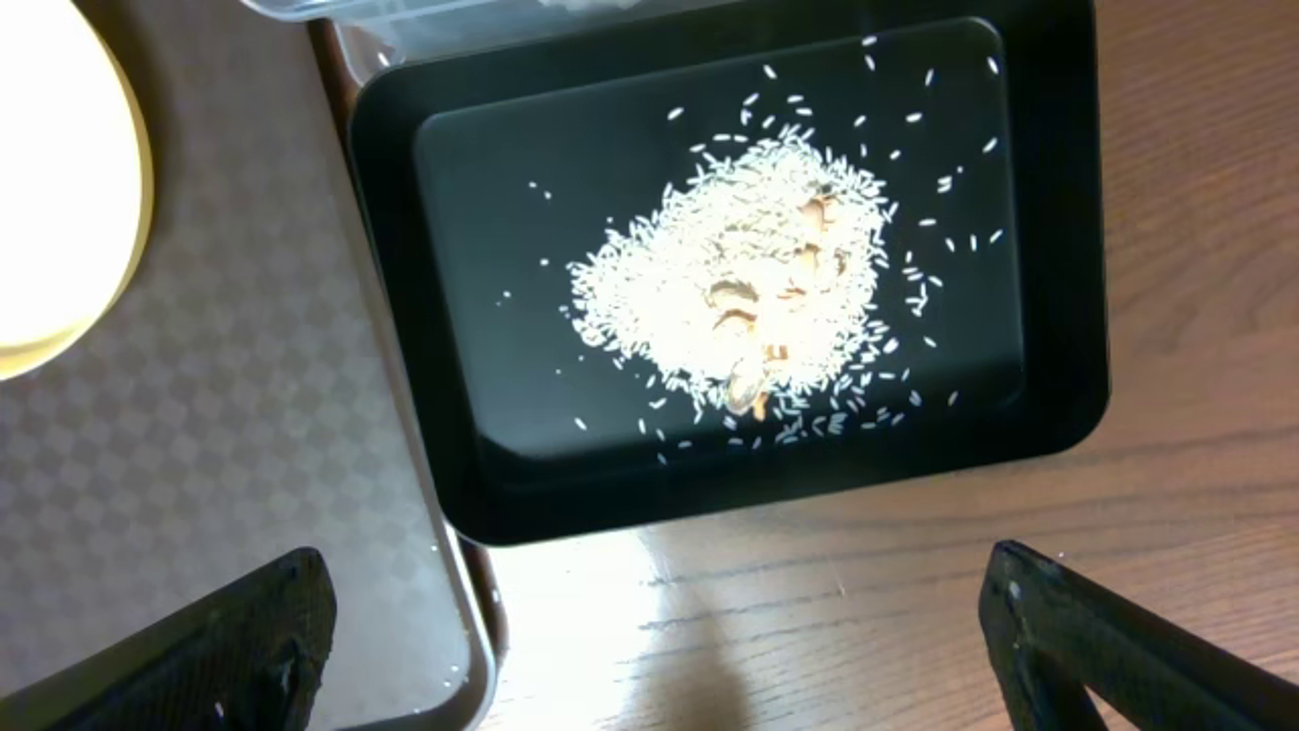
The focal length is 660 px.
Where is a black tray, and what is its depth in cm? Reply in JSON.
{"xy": [480, 124], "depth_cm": 27.4}
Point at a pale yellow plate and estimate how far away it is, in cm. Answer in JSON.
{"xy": [74, 141], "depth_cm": 27.1}
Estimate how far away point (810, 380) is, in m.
0.30
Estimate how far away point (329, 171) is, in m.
0.28
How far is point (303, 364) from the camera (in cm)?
29.2
